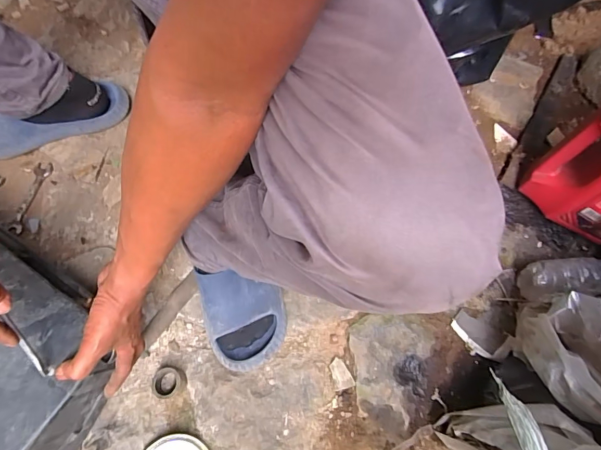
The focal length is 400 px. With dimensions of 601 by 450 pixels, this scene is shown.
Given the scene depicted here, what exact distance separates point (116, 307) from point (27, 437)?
157 mm

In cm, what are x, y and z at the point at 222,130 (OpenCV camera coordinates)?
(-5.4, -6.5, 27.2)

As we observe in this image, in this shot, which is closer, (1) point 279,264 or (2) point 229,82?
(2) point 229,82

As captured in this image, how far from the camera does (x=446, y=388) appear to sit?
1.979 ft

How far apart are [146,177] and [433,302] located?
22.5cm

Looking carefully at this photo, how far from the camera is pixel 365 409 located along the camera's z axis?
1.890 feet

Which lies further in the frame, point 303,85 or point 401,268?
point 303,85

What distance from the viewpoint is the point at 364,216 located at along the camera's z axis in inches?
7.87

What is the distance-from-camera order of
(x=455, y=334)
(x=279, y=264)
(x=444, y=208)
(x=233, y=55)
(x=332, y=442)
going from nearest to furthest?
(x=444, y=208) < (x=233, y=55) < (x=279, y=264) < (x=332, y=442) < (x=455, y=334)

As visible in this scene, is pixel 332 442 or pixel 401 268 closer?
pixel 401 268

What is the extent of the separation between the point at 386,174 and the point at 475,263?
0.066 meters

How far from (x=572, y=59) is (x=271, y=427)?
94.8 cm

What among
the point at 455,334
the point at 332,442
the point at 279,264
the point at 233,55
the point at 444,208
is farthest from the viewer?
the point at 455,334

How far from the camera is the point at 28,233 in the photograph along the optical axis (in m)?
0.653

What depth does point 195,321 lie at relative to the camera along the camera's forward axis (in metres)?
0.613

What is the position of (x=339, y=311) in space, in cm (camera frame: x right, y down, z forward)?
(6.1, 13.8, 63.1)

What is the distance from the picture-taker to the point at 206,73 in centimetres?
23.7

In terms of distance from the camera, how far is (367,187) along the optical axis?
200 mm

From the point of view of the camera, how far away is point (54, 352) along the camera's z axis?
16.48 inches

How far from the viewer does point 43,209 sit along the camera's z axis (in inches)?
26.55

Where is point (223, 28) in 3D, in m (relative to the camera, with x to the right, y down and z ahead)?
(-0.041, -0.104, 0.209)

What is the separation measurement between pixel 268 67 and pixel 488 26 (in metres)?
0.516

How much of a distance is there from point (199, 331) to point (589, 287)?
0.621 m
